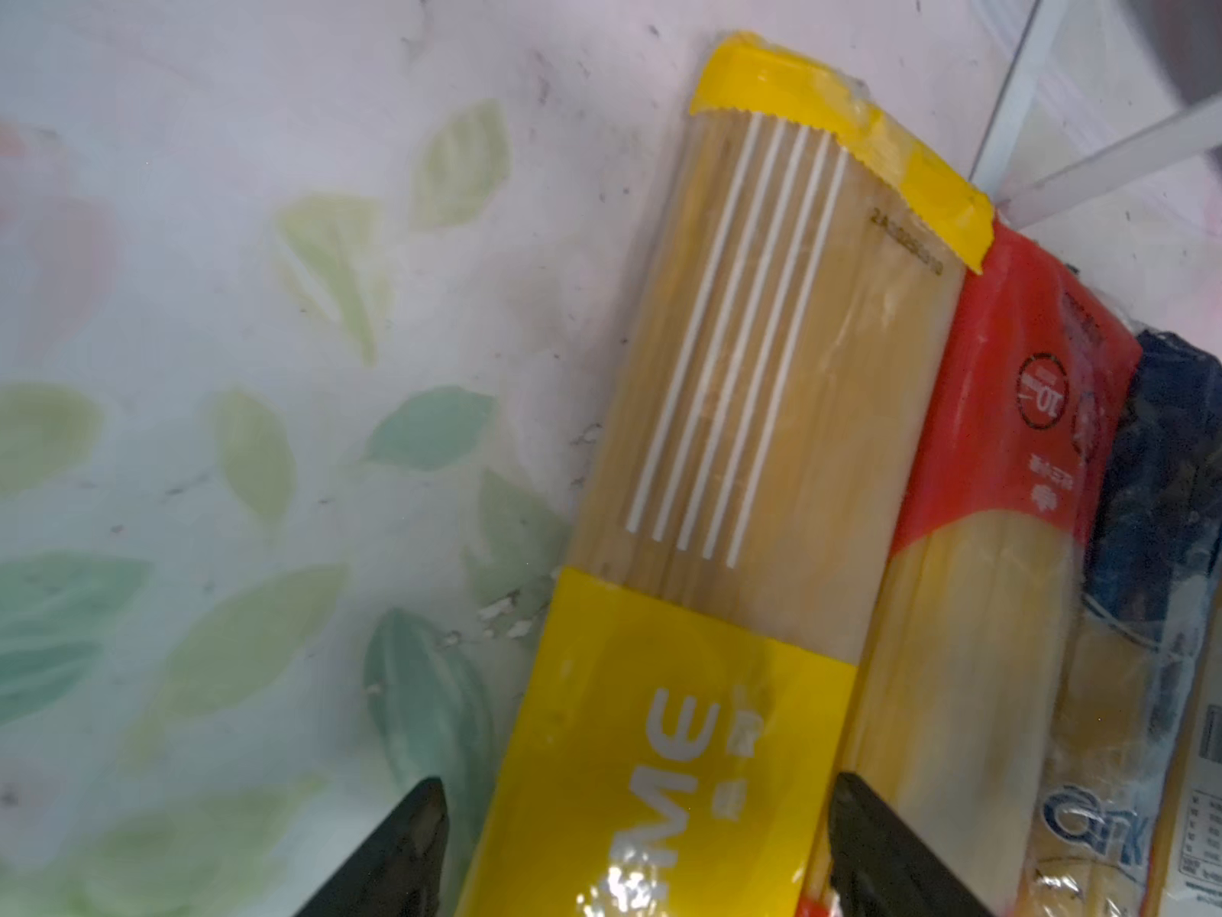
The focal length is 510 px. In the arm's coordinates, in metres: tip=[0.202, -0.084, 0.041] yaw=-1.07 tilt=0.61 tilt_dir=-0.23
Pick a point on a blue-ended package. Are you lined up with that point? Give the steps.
Blue-ended package: pixel (1160, 545)
Going straight down, the gripper lands at: (636, 781)
Offset right in the image ≈ 0.155 m
Offset up in the image ≈ 0.034 m
Image right, in the arm's axes = (cos(yaw), sin(yaw)) = (cos(-1.07), sin(-1.07)) = (0.480, -0.877)
Image up, in the arm's axes = (-sin(yaw), cos(yaw)) = (0.877, 0.480)
Move = offset right × image right + offset up × image up = 0.155 × (0.480, -0.877) + 0.034 × (0.877, 0.480) = (0.104, -0.120) m
Target = tip + move = (0.202, -0.084) + (0.104, -0.120) = (0.306, -0.204) m
Length of the move = √(0.104² + (-0.120)²) = 0.159 m
Lined up (within 0.02 m)? 0.159 ≥ 0.02, so no
